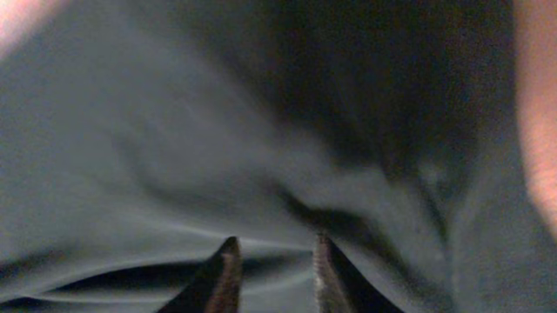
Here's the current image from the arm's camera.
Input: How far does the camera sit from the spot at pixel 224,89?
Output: About 0.136 metres.
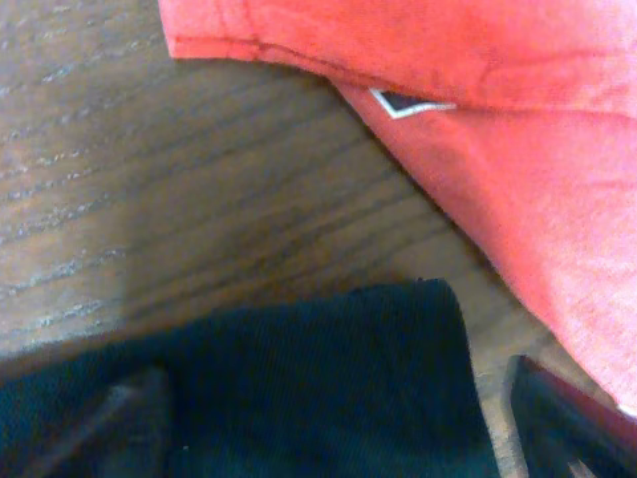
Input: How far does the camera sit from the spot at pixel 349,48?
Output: About 0.099 metres.
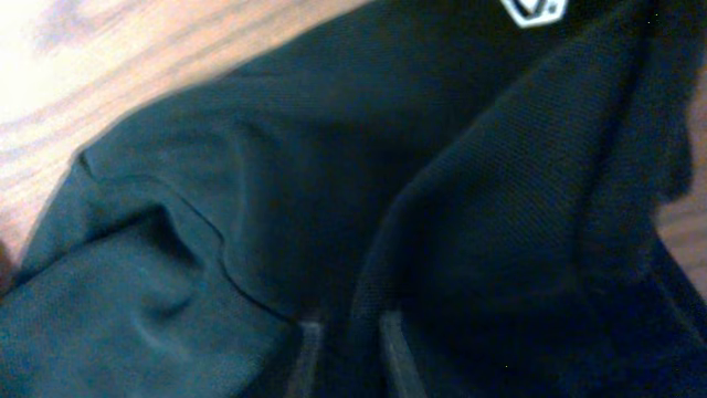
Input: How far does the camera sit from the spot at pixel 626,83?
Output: About 0.099 metres.
